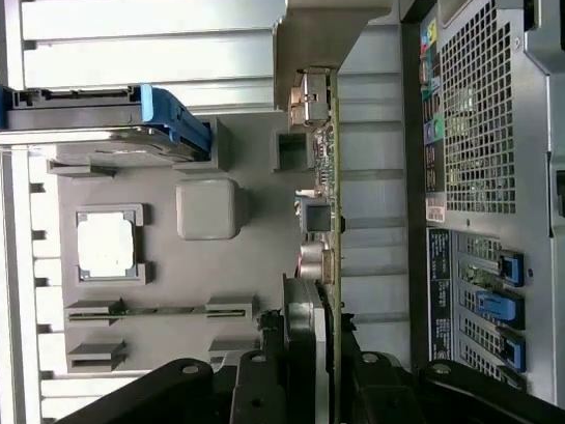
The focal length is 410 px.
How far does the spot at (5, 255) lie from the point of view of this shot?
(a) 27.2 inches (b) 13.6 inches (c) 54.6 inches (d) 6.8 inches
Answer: (b) 13.6 inches
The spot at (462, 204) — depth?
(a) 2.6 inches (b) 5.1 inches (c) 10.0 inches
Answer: (c) 10.0 inches
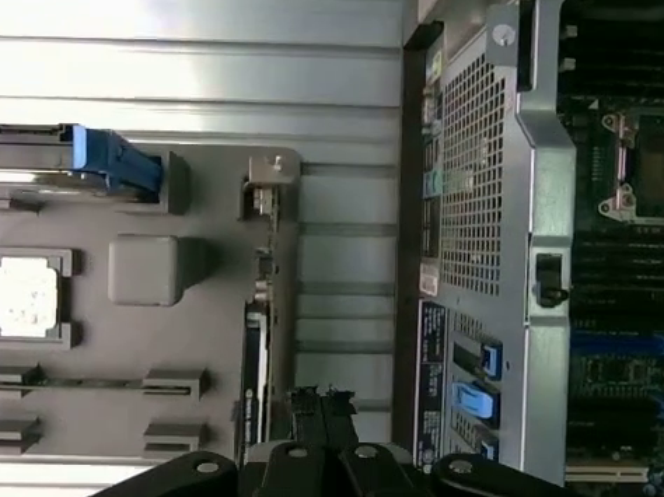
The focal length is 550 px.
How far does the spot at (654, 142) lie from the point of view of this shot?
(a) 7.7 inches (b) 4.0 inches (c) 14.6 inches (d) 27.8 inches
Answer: (c) 14.6 inches
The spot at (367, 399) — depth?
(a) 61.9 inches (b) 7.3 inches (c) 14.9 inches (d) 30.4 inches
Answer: (c) 14.9 inches
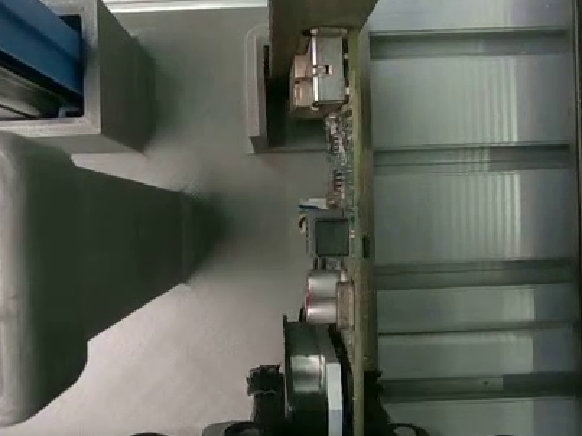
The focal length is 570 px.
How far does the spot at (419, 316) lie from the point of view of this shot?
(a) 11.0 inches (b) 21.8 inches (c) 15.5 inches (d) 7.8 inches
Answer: (d) 7.8 inches
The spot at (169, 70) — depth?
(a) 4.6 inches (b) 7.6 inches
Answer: (b) 7.6 inches
